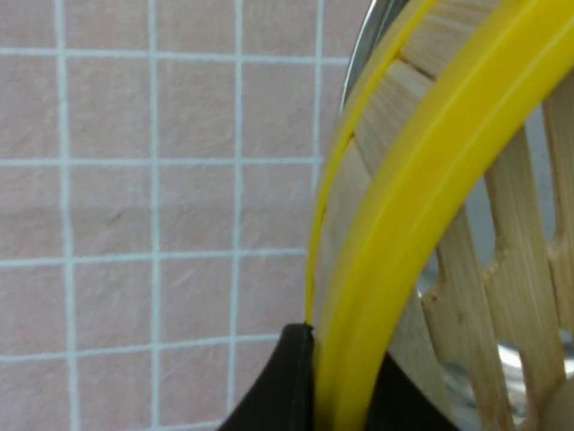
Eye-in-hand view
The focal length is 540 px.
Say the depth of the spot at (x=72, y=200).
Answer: 263 mm.
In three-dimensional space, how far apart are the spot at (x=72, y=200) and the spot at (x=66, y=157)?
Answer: 21 mm.
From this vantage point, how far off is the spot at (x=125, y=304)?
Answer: 284 mm.
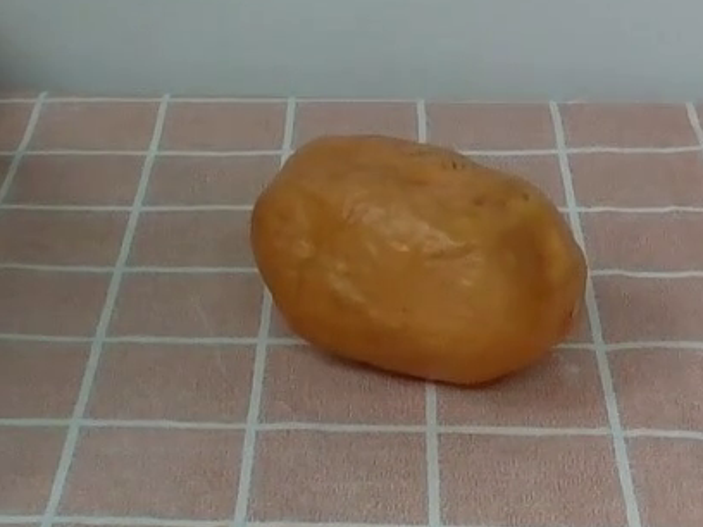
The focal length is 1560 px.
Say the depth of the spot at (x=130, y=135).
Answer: 456 mm.
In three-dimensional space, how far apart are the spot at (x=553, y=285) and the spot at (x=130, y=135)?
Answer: 168 mm.
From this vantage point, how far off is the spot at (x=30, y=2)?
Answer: 484 mm.
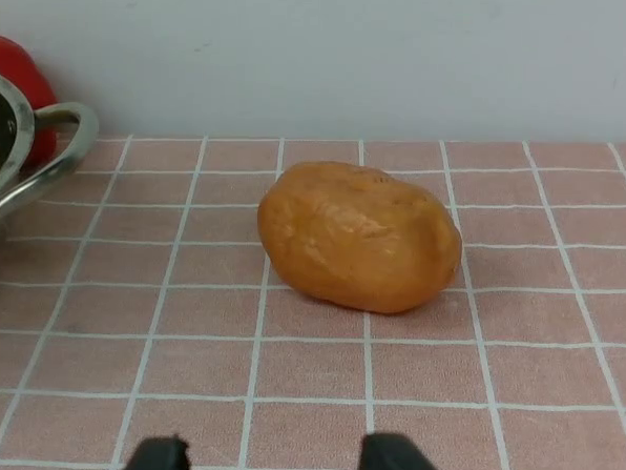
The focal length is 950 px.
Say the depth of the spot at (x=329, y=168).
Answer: 361 mm.
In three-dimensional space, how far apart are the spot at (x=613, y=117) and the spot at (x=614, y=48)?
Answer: 36 mm.
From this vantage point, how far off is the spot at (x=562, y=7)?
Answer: 452 mm.
